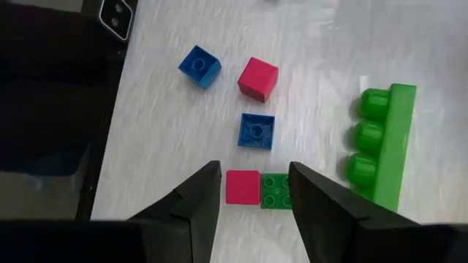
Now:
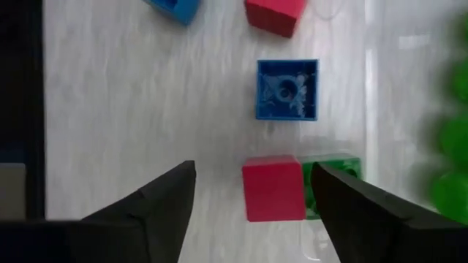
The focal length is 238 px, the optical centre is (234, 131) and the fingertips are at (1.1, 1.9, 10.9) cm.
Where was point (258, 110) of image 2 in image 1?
[239, 141]
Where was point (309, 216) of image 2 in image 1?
[263, 207]
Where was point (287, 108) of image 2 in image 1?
[256, 142]
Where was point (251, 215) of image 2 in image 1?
[228, 200]
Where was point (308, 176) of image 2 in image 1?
[264, 182]
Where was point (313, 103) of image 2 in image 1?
[271, 140]
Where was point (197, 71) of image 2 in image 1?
[208, 115]
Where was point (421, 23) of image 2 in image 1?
[337, 103]
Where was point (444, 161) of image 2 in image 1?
[349, 184]
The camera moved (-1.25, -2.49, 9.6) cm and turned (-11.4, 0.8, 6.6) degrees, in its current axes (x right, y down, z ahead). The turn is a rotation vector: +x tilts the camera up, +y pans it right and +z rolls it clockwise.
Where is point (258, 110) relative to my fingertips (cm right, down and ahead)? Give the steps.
Same point in image 1: (239, 141)
Lens distortion: small
Corrected for the turn = (239, 141) rotated by (11.4, -0.8, -6.6) degrees = (234, 93)
Shift in x = 234 - 258 = -24 px
Pixels from centre = 234 - 234 = 0 px
Depth = (focal length * move right - pixels from centre * move ahead) / shift = (238 * (-1.25) - 0 * 9.6) / (-24) = (-297.5 - 0) / (-24) = -297.5 / (-24) = 12.4 cm
Right of the camera = (x - centre x) * depth / focal length = (258 - 234) * 12.4 / 238 = 1.3 cm
Down from the camera = (y - centre y) * depth / focal length = (110 - 131) * 12.4 / 238 = -1.1 cm
Offset = (right, down, depth) - fingertips = (1.3, -1.1, 12.4) - (1.1, 1.9, 10.9) = (0.2, -3.0, 1.5) cm
Between the fingers? no
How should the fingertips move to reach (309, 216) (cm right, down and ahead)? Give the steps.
Same point in image 1: (263, 207)
Lens distortion: small
Corrected for the turn = (263, 207) rotated by (11.4, -0.8, -6.6) degrees = (264, 154)
Shift in y = 154 - 216 = -62 px
Pixels from centre = 154 - 131 = 23 px
Depth = (focal length * move down - pixels from centre * move ahead) / shift = (238 * (-2.49) - 23 * 9.6) / (-62) = (-592.62 - 220.8) / (-62) = -813.42 / (-62) = 13.1 cm
Right of the camera = (x - centre x) * depth / focal length = (309 - 234) * 13.1 / 238 = 4.1 cm
Down from the camera = (y - centre y) * depth / focal length = (216 - 131) * 13.1 / 238 = 4.7 cm
Offset = (right, down, depth) - fingertips = (4.1, 4.7, 13.1) - (1.1, 1.9, 10.9) = (3.0, 2.8, 2.2) cm
Between the fingers? no
